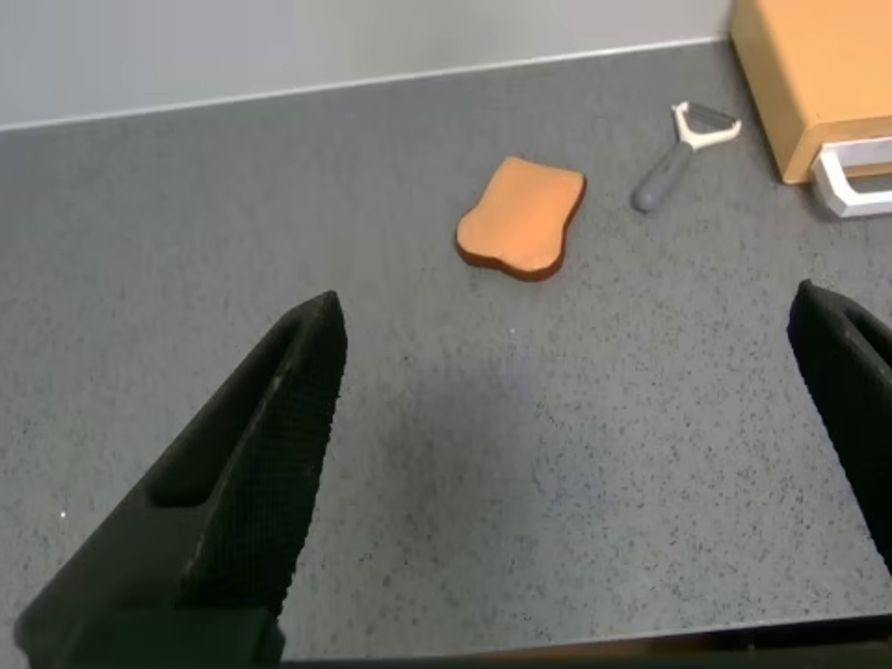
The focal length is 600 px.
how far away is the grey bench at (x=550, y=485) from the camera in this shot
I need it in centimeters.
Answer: 44.1
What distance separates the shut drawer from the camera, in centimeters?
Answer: 49.7
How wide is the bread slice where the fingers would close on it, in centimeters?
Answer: 8.2
